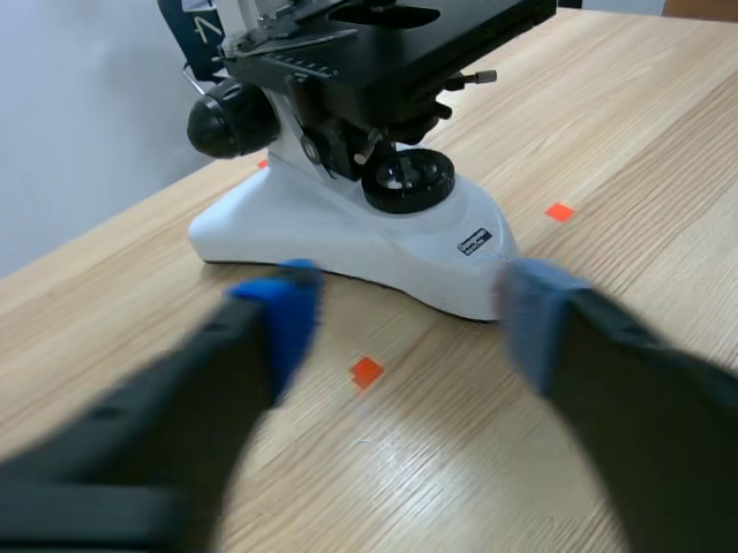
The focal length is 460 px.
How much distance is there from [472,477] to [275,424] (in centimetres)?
12.9

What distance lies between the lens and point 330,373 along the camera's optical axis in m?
0.32

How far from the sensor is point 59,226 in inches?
48.85

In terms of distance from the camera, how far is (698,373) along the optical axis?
0.08 m

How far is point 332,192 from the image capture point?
340mm

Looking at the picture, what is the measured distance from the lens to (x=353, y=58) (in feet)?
0.71

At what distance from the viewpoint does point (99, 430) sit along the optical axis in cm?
6.7

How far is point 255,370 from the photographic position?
103mm

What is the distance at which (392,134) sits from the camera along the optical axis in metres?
0.26

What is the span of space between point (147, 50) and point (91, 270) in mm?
1002

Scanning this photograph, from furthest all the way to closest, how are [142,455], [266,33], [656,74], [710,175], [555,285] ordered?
1. [656,74]
2. [710,175]
3. [266,33]
4. [555,285]
5. [142,455]

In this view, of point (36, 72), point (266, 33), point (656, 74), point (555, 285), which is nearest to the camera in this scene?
point (555, 285)

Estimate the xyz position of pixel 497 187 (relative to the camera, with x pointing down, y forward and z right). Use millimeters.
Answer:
(-91, 423, 116)

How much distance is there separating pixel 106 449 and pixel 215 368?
1.04 inches

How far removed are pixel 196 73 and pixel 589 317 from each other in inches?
54.36

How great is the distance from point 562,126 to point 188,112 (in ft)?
4.04

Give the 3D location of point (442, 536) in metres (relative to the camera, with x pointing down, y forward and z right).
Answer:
(0.130, 0.232, 0.036)

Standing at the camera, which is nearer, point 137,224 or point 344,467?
point 344,467

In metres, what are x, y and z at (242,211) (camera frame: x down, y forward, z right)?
(-0.062, 0.381, -0.110)

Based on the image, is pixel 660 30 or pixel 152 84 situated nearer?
pixel 660 30

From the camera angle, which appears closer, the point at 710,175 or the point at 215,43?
the point at 710,175

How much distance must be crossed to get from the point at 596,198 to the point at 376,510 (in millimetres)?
306

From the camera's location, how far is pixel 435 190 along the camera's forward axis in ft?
0.98
